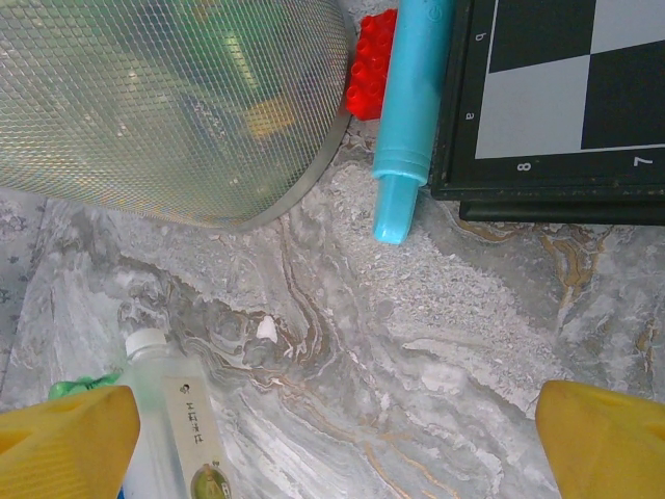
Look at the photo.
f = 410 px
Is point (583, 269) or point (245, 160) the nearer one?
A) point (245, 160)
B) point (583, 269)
B
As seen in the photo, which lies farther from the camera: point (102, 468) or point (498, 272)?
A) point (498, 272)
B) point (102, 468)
A
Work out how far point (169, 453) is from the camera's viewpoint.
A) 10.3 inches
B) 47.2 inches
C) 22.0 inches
A
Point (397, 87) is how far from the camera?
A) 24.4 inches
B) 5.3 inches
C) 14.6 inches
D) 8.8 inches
D
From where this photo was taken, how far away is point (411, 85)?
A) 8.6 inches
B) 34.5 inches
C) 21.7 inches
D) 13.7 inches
A
